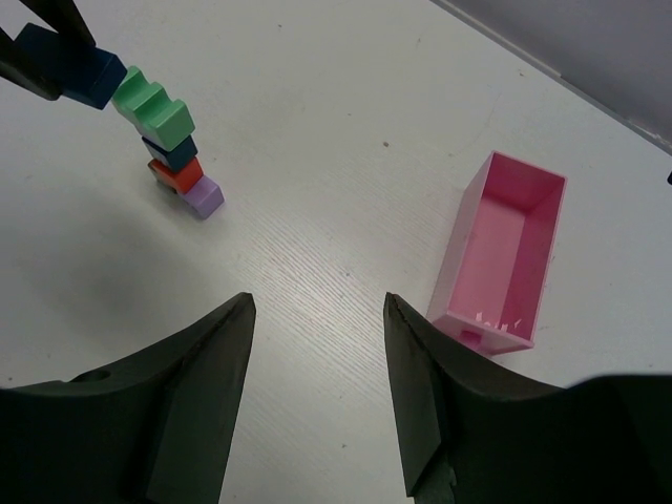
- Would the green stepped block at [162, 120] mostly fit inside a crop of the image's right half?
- no
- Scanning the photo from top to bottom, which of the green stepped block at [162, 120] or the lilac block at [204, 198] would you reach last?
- the lilac block
